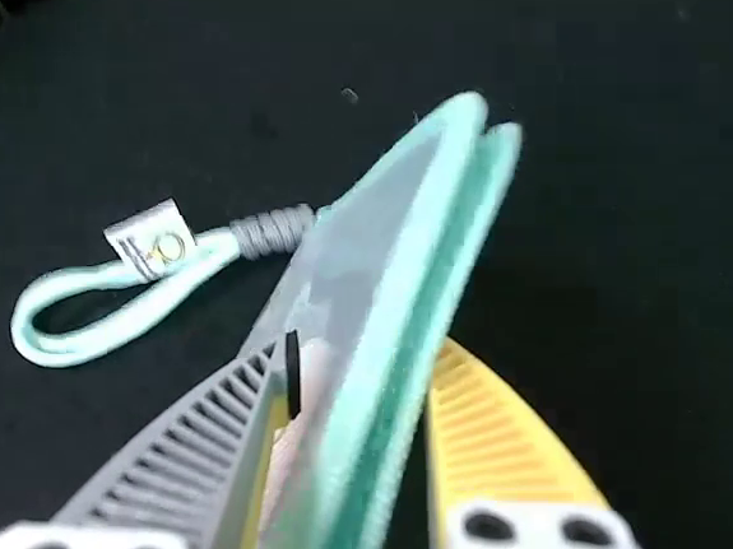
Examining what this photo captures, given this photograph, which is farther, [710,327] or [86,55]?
[86,55]

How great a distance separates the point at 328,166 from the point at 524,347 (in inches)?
4.85

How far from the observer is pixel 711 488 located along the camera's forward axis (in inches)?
7.98

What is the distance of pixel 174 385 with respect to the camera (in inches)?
8.99

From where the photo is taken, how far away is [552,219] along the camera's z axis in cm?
25.6

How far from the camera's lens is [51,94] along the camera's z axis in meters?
0.314

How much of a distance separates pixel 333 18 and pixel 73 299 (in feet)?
0.685

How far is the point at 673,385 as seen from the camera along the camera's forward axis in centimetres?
21.9

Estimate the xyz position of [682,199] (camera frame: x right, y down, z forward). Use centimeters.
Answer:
(13.6, -3.3, 25.8)

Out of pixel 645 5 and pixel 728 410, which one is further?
pixel 645 5

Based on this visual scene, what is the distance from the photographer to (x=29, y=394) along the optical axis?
0.230 meters

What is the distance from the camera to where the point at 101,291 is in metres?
0.249

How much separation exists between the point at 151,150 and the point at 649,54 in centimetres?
25.8

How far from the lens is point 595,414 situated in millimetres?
216

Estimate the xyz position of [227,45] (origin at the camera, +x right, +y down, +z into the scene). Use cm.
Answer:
(-7.9, -13.1, 32.5)

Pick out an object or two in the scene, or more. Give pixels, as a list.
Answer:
- pouch [390, 305]

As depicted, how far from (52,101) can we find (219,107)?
0.096 m
